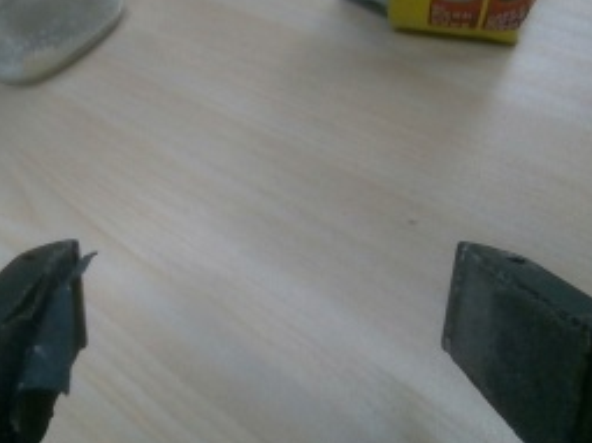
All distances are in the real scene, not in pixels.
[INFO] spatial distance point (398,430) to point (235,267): 6.3 cm
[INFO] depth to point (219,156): 17.8 cm
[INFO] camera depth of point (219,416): 13.0 cm
